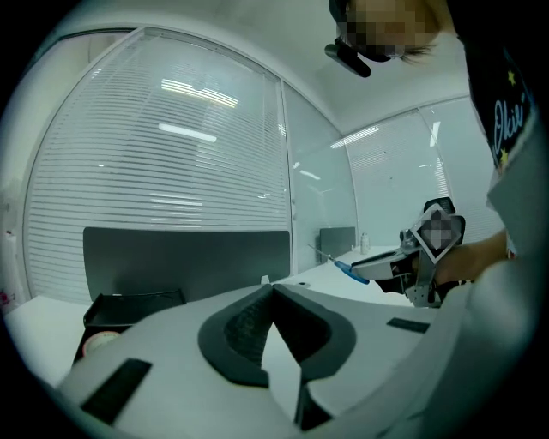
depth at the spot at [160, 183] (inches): 13.8
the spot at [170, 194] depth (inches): 14.6
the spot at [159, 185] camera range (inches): 13.6
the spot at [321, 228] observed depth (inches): 35.4
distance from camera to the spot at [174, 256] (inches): 12.8
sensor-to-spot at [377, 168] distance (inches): 50.7
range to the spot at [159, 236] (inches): 12.0
